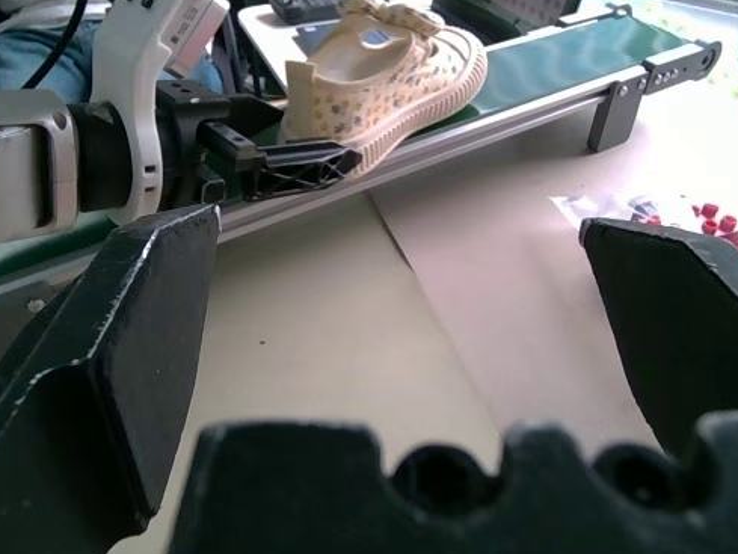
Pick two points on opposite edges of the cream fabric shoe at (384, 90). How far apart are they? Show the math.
Actual span ≈ 7.9 cm
Edge pixels: (326, 38), (425, 126)
Apparent span = √((425 − 326)² + (126 − 38)²) = 132 px
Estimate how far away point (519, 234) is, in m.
0.410
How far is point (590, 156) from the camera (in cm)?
48.8
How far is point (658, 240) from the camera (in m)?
0.082
